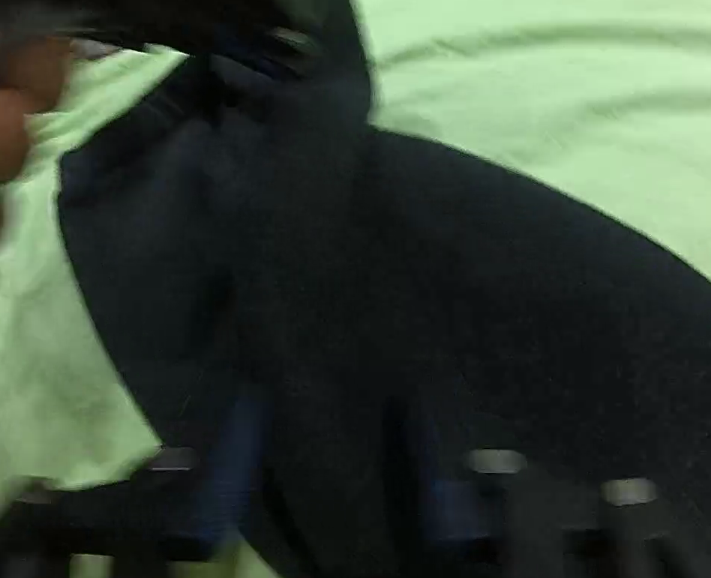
[request] Is pixel (709, 155) in excess of 37cm from the lens? (Y/N)
[reply] N
[request] Where in the image do you see the sheet, and how far from the camera (in centimeters)?
[reply] (633, 43), 20.3cm
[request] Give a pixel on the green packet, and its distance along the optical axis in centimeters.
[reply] not in the image
[request] What distance is pixel (109, 354) from the camera at? Measure in centimeters. Just the number.
[reply] 17.1
